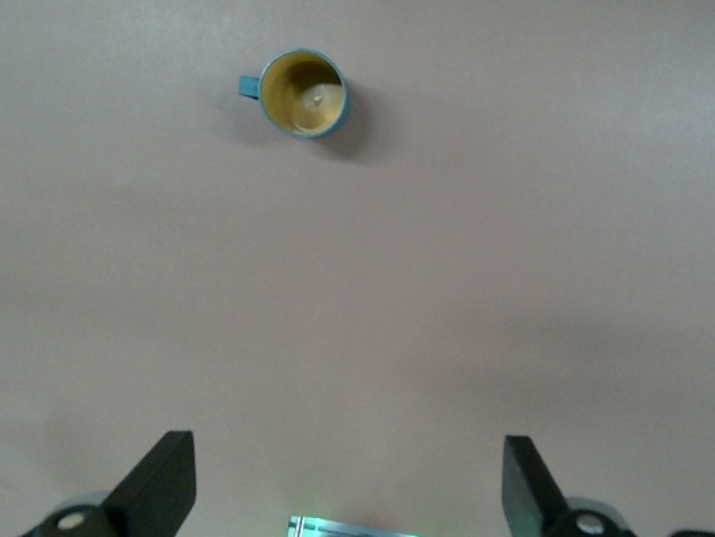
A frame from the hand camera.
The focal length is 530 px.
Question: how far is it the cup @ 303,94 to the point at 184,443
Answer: 49.7 cm.

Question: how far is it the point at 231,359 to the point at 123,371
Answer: 14.0 cm.

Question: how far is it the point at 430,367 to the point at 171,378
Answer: 32.3 cm.

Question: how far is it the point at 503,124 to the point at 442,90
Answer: 7.8 cm.

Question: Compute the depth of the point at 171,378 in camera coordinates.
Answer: 67.5 cm.

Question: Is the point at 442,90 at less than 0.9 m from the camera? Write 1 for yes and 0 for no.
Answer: 1

